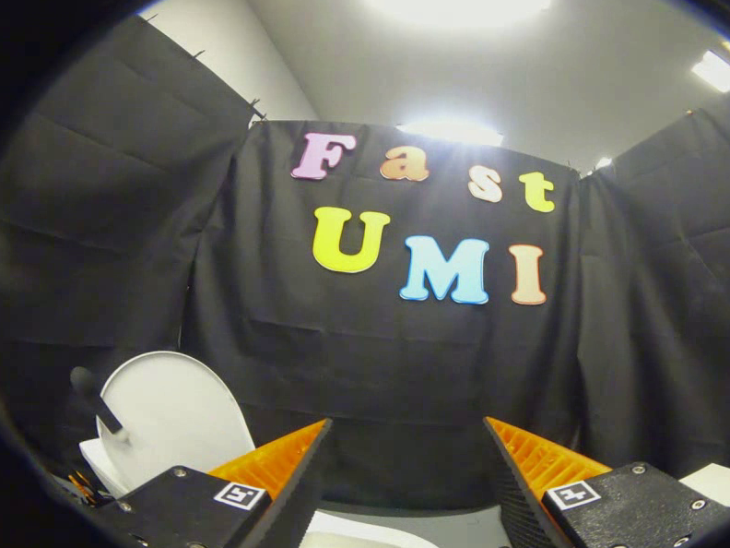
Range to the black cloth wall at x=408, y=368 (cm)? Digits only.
110
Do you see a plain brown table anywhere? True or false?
false
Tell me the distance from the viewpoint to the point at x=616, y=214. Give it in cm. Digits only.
104
